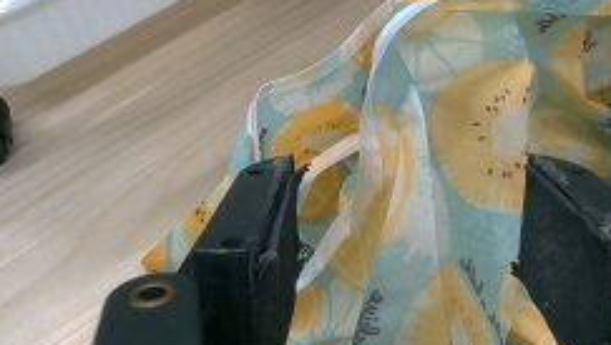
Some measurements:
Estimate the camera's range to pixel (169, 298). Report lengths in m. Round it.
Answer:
About 0.07m from the camera.
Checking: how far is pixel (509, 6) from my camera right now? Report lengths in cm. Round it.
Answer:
It's about 16cm away.
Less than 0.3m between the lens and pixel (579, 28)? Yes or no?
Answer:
Yes
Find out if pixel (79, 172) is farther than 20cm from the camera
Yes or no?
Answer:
Yes
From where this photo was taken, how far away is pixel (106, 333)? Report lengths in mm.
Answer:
65mm, roughly.
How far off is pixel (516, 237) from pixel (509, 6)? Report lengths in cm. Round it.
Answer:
Around 7cm.
